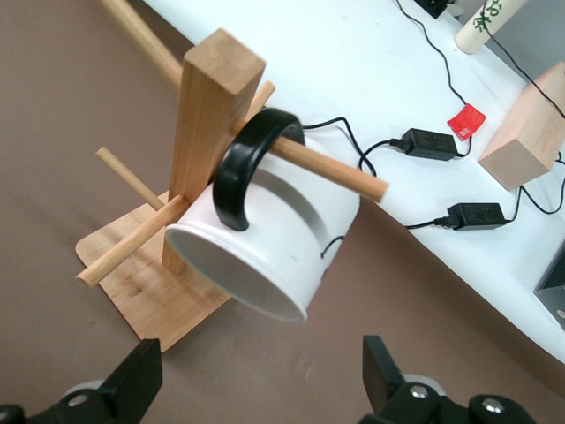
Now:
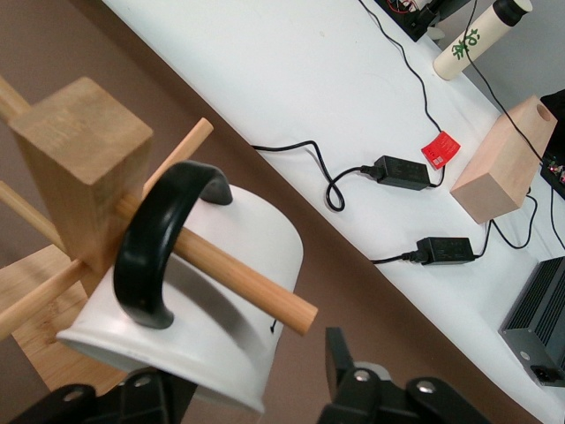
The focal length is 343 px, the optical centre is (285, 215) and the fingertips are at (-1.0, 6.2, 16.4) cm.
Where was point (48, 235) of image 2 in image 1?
[142, 193]
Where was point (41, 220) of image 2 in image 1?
[137, 182]
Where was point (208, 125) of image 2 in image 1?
[271, 86]
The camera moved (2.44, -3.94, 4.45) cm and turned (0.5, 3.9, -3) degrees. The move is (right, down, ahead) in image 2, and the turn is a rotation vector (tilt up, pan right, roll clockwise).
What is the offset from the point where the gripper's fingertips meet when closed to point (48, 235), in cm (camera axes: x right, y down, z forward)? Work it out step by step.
Same point in image 1: (142, 193)
Lens distortion: small
Corrected for the turn = (142, 193) rotated by (-0.5, -3.9, 3) degrees = (115, 187)
Shift in x = 115 - 48 = 67 px
Pixels from centre = 115 - 285 = -170 px
Depth = (focal length * move right - pixels from centre * move ahead) / shift = (343 * 2.44 - (-170) * 4.45) / 67 = (836.92 - (-756.5)) / 67 = 1593.42 / 67 = 23.8 cm
Right of the camera ≈ -16.7 cm
Down from the camera ≈ 1.4 cm
From the fingertips = (right, down, depth) - fingertips = (-16.7, 1.4, 23.8) - (-1.0, 6.2, 16.4) = (-15.7, -4.8, 7.4) cm
If I closed now, would that point be between the fingertips? no
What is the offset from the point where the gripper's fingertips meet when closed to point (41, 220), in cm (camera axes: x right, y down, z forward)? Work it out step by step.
Same point in image 1: (137, 182)
Lens distortion: small
Corrected for the turn = (137, 182) rotated by (-0.5, -3.9, 3) degrees = (111, 175)
Shift in x = 111 - 41 = 70 px
Pixels from centre = 111 - 285 = -174 px
Depth = (focal length * move right - pixels from centre * move ahead) / shift = (343 * 2.44 - (-174) * 4.45) / 70 = (836.92 - (-774.3)) / 70 = 1611.22 / 70 = 23.0 cm
Right of the camera ≈ -16.6 cm
Down from the camera ≈ 0.3 cm
From the fingertips = (right, down, depth) - fingertips = (-16.6, 0.3, 23.0) - (-1.0, 6.2, 16.4) = (-15.6, -5.9, 6.6) cm
If I closed now, would that point be between the fingertips? no
